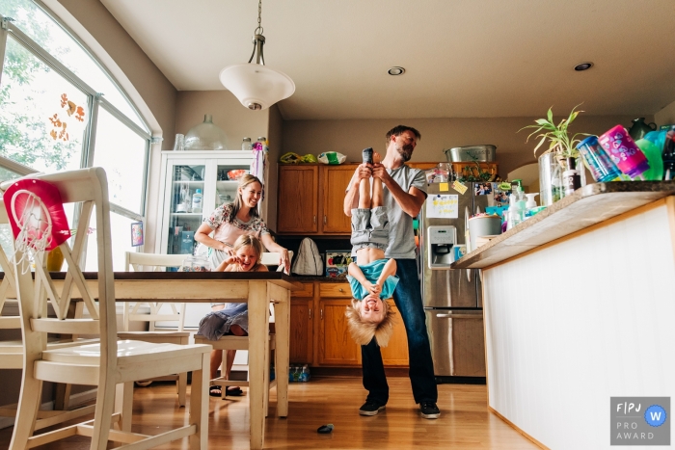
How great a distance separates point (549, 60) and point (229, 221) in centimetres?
287

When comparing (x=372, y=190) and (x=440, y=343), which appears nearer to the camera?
(x=372, y=190)

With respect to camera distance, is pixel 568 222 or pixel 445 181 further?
pixel 445 181

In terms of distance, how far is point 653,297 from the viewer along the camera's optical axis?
1.18 metres

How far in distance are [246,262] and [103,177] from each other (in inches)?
50.2

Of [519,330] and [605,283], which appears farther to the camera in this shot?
[519,330]

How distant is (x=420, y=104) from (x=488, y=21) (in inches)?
57.0

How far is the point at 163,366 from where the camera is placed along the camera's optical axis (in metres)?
1.39

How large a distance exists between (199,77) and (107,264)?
133 inches

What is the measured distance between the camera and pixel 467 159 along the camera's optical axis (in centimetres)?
463

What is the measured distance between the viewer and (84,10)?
299 cm

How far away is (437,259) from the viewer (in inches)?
154

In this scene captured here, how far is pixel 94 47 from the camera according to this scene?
322 cm

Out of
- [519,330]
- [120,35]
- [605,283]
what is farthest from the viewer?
[120,35]

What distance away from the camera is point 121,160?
3.78m

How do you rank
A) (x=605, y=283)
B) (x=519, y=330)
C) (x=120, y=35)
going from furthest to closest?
(x=120, y=35), (x=519, y=330), (x=605, y=283)

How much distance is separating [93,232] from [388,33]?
2556 mm

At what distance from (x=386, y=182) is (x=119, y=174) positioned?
2.51m

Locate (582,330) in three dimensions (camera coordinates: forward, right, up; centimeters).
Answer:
(152, 80, -35)

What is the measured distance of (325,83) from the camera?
4242 millimetres

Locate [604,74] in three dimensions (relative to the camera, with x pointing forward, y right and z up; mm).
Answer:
(4008, 2300, 1298)

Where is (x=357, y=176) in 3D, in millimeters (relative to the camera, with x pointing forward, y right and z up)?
(2256, 96, 234)

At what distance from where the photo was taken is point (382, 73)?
4.04 m
